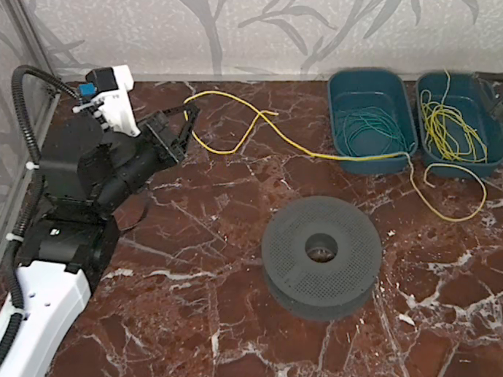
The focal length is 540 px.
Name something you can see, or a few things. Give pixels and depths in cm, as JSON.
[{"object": "dark grey foam spool", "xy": [331, 268], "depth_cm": 87.3}, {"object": "aluminium frame", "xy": [34, 38], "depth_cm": 115.7}]
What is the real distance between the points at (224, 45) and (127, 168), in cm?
63.6
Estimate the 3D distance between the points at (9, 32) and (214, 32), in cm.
42.3
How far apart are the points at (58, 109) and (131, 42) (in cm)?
21.8
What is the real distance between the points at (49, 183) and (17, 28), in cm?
70.7
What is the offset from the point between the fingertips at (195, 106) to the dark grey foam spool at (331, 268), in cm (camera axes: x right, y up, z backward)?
19.7, -25.8, -14.4
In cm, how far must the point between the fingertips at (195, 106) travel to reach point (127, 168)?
14.4
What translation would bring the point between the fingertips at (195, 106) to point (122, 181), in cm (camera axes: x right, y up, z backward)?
-6.7, -9.0, 11.1
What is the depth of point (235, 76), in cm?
127.1
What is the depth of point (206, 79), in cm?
126.5
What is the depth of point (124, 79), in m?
0.66
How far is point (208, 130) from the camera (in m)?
1.15
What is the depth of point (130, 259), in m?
0.96
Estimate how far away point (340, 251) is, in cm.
89.7
